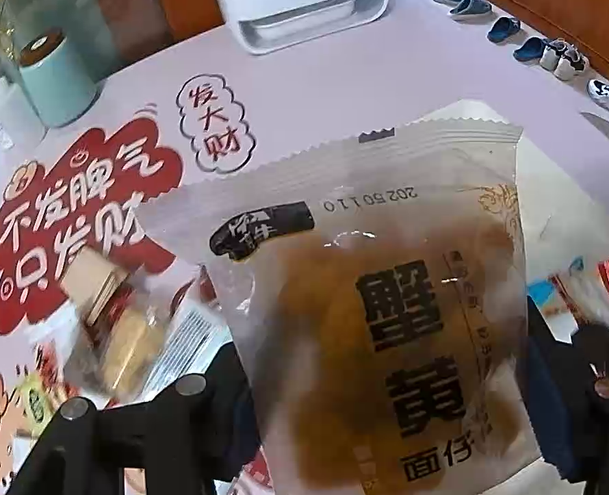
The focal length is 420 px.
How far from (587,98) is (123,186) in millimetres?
1747

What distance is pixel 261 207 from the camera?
10.2 centimetres

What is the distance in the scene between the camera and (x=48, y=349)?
0.321 meters

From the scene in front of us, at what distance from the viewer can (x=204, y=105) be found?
1.792 ft

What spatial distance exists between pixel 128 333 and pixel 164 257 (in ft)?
0.368

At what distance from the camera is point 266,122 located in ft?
1.652

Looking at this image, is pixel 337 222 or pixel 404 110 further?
pixel 404 110

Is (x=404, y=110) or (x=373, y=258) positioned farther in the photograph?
(x=404, y=110)

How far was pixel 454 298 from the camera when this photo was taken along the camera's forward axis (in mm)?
90

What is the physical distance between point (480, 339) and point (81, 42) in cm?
80.7

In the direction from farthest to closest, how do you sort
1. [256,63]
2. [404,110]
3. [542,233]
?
[256,63] → [404,110] → [542,233]

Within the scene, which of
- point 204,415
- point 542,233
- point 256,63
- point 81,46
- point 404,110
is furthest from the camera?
point 81,46

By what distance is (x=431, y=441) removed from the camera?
9.0cm

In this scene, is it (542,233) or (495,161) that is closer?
(495,161)

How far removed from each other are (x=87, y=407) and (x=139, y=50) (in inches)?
30.46

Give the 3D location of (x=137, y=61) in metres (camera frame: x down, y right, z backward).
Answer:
(-0.336, -0.335, -0.706)

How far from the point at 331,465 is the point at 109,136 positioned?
1.914 feet

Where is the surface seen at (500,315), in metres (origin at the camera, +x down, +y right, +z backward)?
(0.017, 0.046, -0.092)

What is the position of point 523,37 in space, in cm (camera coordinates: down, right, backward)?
(-101.6, 103.3, -164.8)

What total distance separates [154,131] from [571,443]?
1.872 feet

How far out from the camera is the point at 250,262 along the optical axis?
0.094 metres

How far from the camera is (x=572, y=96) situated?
1.405 meters

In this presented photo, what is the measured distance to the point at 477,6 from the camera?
177.5 cm
